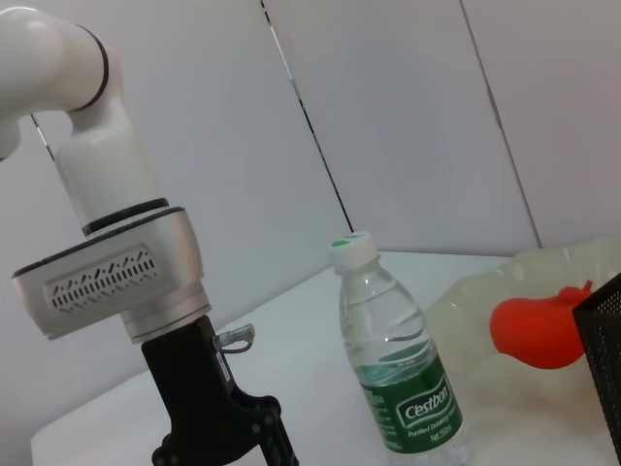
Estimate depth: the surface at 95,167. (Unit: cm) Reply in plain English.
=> The distance between the lens and the surface at 95,167 is 35.5 centimeters.
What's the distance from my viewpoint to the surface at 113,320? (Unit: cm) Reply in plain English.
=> The range from the camera to the surface at 113,320 is 88.8 centimeters.
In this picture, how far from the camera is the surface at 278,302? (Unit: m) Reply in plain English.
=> In camera coordinates, the surface at 278,302 has a depth of 0.959 meters.
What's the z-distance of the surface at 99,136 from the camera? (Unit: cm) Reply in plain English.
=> The z-distance from the camera to the surface at 99,136 is 35.8 centimeters.
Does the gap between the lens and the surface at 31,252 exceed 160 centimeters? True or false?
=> False.
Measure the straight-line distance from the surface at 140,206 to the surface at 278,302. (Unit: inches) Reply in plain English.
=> Measured point to point, the surface at 140,206 and the surface at 278,302 are 24.3 inches apart.
